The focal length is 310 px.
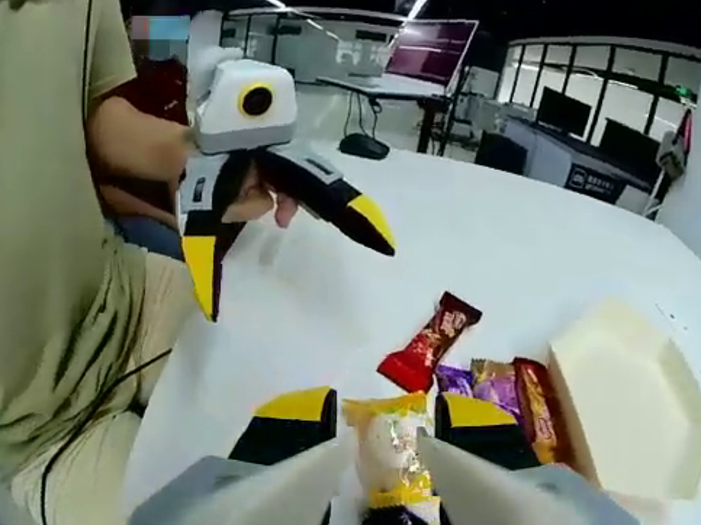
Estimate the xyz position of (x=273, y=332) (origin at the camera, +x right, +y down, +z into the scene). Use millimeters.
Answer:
(-57, 51, 215)

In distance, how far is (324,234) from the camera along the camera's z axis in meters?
0.326

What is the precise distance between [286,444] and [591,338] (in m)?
0.272

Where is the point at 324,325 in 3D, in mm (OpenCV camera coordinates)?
(-20, 47, 226)

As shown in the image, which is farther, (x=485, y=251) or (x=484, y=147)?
(x=484, y=147)

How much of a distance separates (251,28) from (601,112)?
227.99 inches

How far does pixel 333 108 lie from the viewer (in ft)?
12.479

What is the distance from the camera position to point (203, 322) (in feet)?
0.699

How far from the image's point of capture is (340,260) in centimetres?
29.3

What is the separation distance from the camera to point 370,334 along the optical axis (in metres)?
0.224

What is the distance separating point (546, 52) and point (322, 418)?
592.7 cm

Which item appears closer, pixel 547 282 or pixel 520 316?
pixel 520 316

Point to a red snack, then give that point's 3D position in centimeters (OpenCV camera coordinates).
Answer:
(430, 342), at (5.5, 5.7, 20.3)

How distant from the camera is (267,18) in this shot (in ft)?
13.048

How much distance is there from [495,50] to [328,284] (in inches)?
104.20

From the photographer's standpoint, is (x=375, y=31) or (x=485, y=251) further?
(x=375, y=31)

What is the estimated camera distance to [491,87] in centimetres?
414.4

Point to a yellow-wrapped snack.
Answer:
[391, 466]

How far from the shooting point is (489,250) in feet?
1.106
